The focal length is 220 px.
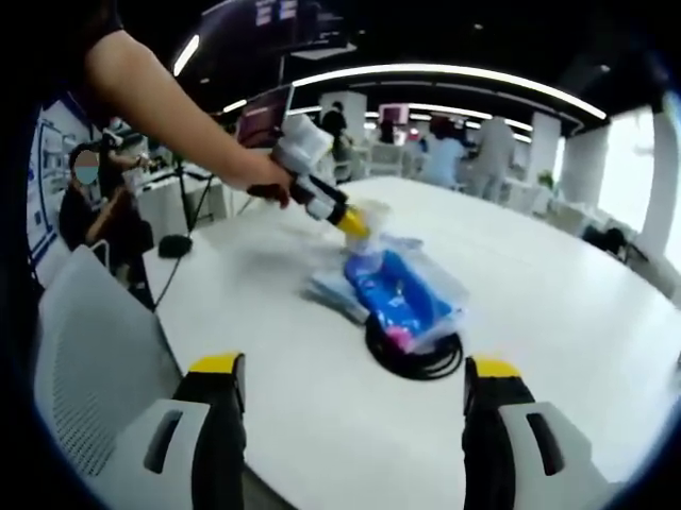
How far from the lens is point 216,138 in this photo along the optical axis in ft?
0.73

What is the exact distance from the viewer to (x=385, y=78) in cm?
404.4

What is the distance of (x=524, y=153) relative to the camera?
368.0cm

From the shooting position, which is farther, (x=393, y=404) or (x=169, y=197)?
(x=169, y=197)

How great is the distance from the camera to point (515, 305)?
29.1 centimetres

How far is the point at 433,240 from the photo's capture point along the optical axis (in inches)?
18.99

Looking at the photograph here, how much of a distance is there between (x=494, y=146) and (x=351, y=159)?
196.8 cm

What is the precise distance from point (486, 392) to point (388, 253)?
9.31 inches

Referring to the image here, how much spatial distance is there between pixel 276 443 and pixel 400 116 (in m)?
3.70

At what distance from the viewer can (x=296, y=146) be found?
26.5cm

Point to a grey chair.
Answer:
(90, 351)

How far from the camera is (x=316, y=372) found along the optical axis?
202 mm

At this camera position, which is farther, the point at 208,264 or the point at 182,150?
the point at 208,264

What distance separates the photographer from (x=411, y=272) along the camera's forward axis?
0.26 metres

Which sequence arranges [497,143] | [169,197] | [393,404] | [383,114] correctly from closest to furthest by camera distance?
1. [393,404]
2. [169,197]
3. [497,143]
4. [383,114]

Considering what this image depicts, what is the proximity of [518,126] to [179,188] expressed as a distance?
20.903 feet

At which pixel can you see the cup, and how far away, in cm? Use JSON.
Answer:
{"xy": [372, 221], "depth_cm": 33.6}

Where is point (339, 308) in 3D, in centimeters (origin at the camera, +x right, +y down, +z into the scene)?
(-1.3, 6.4, 28.6)

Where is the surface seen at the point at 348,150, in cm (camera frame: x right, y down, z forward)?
(-2.6, -158.8, 302.5)
